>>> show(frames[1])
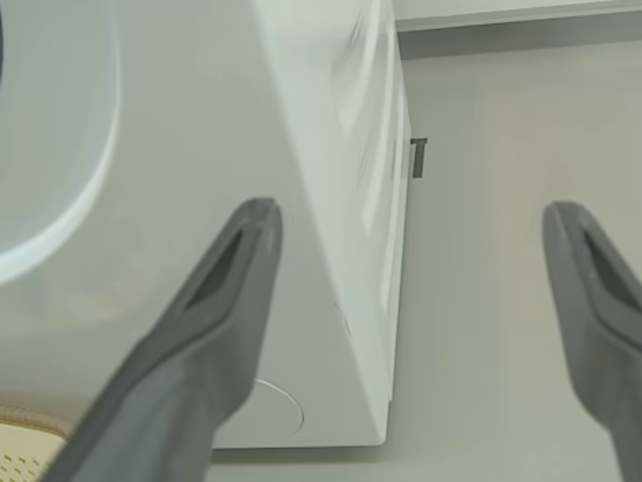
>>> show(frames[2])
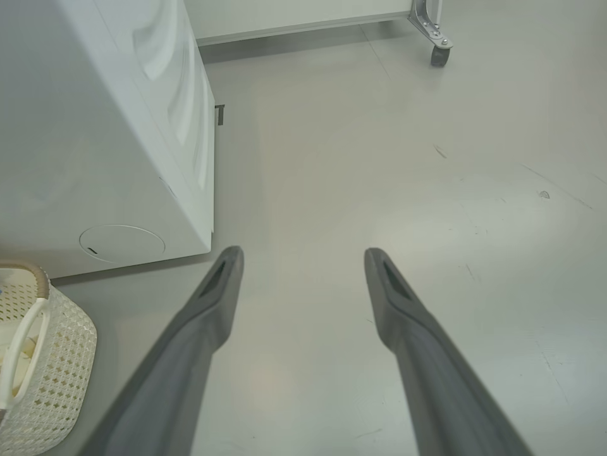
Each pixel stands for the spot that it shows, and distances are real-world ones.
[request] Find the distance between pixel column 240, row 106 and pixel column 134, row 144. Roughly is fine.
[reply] Around 18 inches.
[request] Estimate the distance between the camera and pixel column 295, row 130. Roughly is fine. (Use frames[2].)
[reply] Estimated at 25 inches.
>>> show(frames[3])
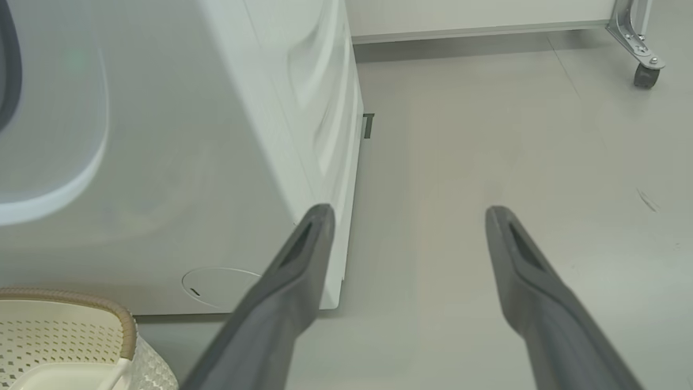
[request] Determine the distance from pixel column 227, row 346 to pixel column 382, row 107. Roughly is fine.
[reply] The distance is about 27 inches.
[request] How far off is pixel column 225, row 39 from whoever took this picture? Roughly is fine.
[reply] Maybe 8 inches.
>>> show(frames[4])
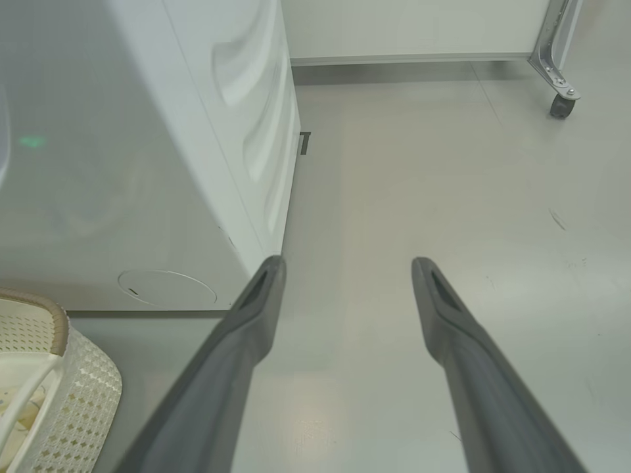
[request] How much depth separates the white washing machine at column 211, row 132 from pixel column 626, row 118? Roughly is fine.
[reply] About 14 inches.
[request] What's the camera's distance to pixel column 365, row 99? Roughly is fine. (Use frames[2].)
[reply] Roughly 26 inches.
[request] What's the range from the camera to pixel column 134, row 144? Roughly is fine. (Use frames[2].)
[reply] Around 11 inches.
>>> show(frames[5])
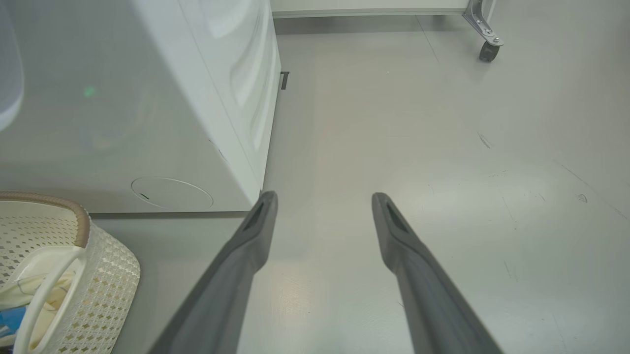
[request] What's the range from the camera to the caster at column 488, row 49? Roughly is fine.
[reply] About 23 inches.
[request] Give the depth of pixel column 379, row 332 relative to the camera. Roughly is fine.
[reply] The depth is 11 inches.
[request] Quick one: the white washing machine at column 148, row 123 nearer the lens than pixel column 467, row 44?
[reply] Yes.
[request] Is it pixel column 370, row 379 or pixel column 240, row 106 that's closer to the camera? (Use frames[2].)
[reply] Going with pixel column 370, row 379.
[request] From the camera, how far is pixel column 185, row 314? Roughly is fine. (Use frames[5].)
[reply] It's roughly 2 inches from the lens.
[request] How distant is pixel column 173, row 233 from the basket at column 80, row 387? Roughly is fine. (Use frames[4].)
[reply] Roughly 7 inches in a straight line.
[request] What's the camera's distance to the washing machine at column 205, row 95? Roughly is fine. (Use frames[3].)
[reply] Roughly 9 inches from the viewpoint.
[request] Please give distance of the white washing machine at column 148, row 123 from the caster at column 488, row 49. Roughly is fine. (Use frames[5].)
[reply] Around 29 inches.
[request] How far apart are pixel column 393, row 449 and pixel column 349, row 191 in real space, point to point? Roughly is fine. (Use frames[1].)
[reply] It comes to 8 inches.
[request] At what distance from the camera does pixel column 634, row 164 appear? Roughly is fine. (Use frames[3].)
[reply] The depth is 21 inches.
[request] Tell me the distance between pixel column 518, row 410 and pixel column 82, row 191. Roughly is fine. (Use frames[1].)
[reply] approx 14 inches
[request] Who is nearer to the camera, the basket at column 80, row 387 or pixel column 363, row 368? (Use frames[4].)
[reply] The basket at column 80, row 387 is closest.
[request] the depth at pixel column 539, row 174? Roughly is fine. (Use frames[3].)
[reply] It's about 22 inches away.
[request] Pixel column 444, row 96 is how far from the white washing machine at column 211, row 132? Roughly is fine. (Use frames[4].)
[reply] Straight line: 25 inches.
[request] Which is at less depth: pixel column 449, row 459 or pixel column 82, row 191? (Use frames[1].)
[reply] Pixel column 82, row 191 sits closer.
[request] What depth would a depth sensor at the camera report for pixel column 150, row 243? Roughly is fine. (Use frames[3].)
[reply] Its depth is about 14 inches.
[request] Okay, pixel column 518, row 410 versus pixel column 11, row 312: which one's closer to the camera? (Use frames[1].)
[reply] It's pixel column 11, row 312.
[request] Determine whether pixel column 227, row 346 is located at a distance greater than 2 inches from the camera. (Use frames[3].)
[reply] Yes.
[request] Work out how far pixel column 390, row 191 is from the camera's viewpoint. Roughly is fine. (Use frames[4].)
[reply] Looks like 21 inches.
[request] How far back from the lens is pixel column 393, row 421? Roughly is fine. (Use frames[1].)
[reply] It's about 21 inches away.
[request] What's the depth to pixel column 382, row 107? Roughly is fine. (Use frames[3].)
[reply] It's about 29 inches away.
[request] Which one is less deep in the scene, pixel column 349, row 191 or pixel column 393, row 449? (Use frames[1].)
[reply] Pixel column 349, row 191 sits closer.
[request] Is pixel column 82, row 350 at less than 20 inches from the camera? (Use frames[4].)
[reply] Yes.
